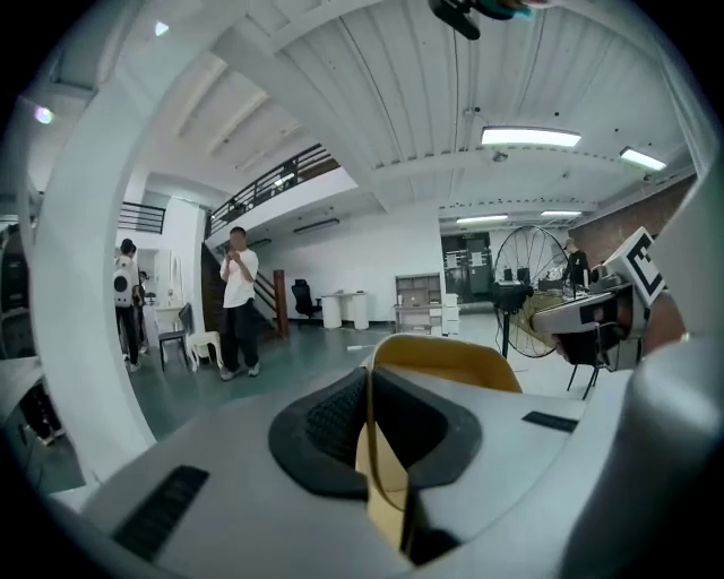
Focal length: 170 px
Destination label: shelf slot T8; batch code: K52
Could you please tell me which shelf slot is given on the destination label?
T8

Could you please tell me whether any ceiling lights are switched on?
Yes, they are on.

How much distance lies between the white shirt at pixel (239, 300) and the point at (240, 189), point to point? Reply in plain English.
Around 5.69 m, point to point.

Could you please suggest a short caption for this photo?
Gripper view of a large indoor workspace

depth from camera for the white shirt at pixel (239, 300)
Reply in plain English.
It's 1.55 m away.

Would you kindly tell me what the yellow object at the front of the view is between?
Its thin wall is between the two black gripper fingers.

